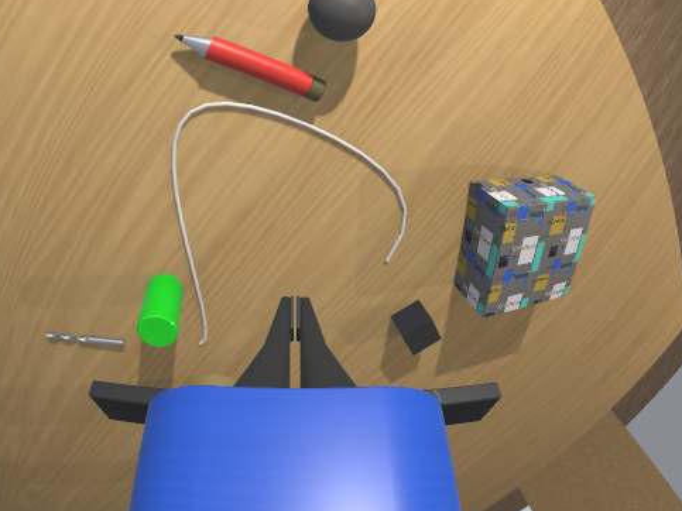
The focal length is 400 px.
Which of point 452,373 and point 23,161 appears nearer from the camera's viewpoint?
point 23,161

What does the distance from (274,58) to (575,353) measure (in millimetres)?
550

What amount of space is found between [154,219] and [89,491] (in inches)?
17.68

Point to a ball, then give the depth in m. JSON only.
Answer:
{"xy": [342, 9], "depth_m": 0.183}

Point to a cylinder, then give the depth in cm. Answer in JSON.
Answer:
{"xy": [161, 311], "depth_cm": 23.8}

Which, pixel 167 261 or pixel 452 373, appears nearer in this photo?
pixel 167 261

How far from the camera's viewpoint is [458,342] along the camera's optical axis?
403 mm

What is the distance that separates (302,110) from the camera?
24.4 cm

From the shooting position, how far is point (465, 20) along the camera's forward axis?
9.38 inches

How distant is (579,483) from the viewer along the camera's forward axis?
1.721 meters

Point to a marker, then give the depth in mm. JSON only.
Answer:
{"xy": [257, 65], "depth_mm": 208}

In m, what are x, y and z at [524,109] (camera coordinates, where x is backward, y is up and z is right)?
(-0.286, 0.116, 0.153)

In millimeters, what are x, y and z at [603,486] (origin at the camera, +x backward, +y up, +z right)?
(-1607, -1277, 1471)

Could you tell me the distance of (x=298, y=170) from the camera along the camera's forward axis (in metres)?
0.264

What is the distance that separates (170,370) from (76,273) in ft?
0.405

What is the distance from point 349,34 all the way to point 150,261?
207 millimetres

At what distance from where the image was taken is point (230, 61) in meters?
0.203

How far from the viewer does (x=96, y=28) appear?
18.0 cm

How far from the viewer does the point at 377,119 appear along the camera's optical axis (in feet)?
0.855
